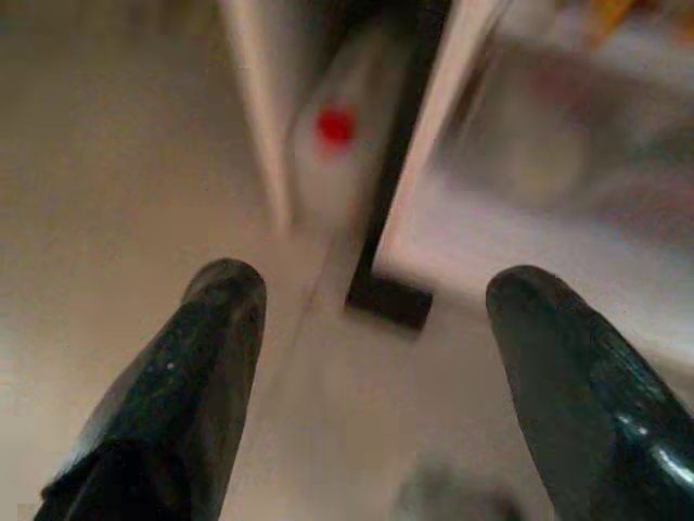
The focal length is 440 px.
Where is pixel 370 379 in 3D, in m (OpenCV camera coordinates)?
(0.022, 0.164, 0.593)

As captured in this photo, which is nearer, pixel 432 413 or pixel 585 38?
pixel 585 38

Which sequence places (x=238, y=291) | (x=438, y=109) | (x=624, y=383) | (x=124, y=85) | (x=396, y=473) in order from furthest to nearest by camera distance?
(x=124, y=85) → (x=396, y=473) → (x=438, y=109) → (x=238, y=291) → (x=624, y=383)

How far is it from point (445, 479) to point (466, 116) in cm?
43.9

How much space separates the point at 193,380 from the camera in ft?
0.200

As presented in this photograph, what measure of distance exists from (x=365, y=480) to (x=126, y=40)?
860 mm

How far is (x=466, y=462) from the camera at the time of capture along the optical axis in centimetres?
56.2

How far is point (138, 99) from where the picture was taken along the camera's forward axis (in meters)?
0.775

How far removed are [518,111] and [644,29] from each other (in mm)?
121

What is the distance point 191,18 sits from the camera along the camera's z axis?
0.836 metres

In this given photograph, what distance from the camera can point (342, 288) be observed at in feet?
2.073

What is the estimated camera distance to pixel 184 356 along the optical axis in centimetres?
6.4

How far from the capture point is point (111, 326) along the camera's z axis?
591mm

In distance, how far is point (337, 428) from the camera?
56.9 centimetres

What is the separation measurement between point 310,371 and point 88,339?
30.2 centimetres

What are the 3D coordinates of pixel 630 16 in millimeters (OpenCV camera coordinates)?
(209, -182, 330)

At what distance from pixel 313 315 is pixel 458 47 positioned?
43.5cm

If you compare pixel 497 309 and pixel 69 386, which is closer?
pixel 497 309

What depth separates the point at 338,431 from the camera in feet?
1.860

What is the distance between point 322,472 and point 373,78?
46.9cm

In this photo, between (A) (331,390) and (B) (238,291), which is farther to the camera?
(A) (331,390)

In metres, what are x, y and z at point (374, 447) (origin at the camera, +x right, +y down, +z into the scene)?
(0.027, 0.244, 0.562)

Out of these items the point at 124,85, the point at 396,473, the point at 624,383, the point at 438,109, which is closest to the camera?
the point at 624,383
